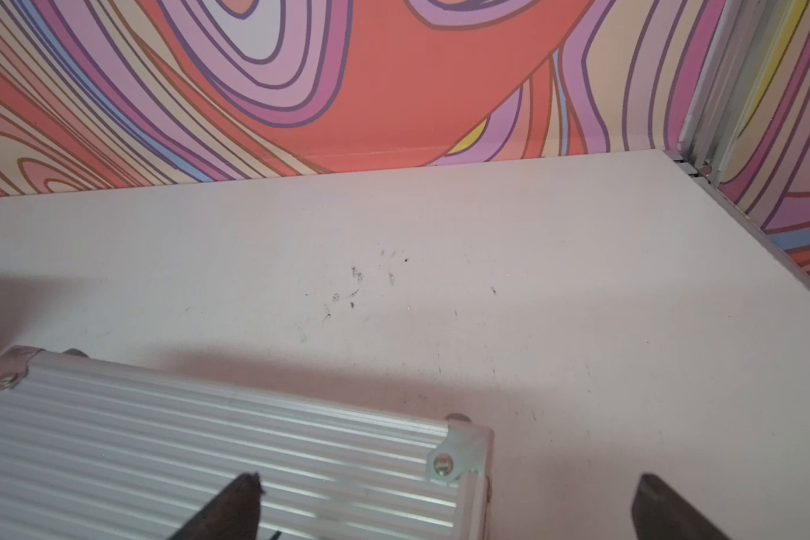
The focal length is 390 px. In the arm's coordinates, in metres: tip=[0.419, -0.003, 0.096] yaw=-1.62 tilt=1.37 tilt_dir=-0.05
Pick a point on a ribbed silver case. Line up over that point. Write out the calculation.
Ribbed silver case: pixel (51, 479)
Going straight down, the gripper lands at: (450, 535)
Gap right in the image ~ -0.126 m
Gap up in the image ~ 0.015 m
Image right, in the arm's axes = (cos(yaw), sin(yaw)) = (cos(-1.62), sin(-1.62)) = (-0.049, -0.999)
Image up, in the arm's axes = (-sin(yaw), cos(yaw)) = (0.999, -0.049)
Move = gap right * image right + gap up * image up = -0.126 * (-0.049, -0.999) + 0.015 * (0.999, -0.049) = (0.021, 0.125) m
Goal = tip + move = (0.419, -0.003) + (0.021, 0.125) = (0.440, 0.122) m
Length of the move = sqrt(0.021**2 + 0.125**2) = 0.127 m
Lined up before the move (within 0.02 m)? 0.127 >= 0.02, so no
